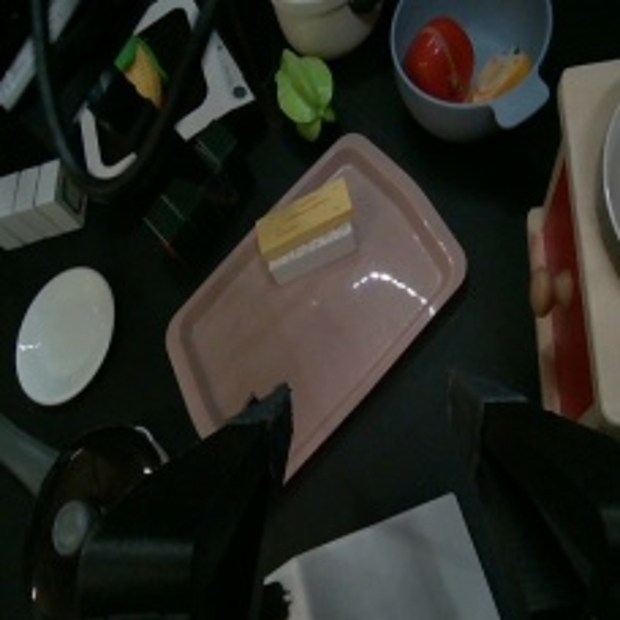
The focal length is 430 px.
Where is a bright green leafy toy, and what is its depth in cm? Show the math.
Location: (308, 93)
Edges: (278, 96), (333, 92)
Size in the image = √((333 - 278)² + (96 - 92)²) = 55 px
Real size ≈ 4.8 cm
Distance from the camera = focal length · real size / size in the image = 430 · 4.8 / 55 = 37.5 cm
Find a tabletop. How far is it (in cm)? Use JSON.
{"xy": [479, 327], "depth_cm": 30.7}
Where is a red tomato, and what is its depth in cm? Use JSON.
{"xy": [444, 55], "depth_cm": 32.0}
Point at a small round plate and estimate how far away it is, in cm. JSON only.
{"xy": [61, 333], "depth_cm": 38.3}
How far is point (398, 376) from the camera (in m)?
0.309
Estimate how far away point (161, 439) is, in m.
0.335
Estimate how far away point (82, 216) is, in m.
0.423
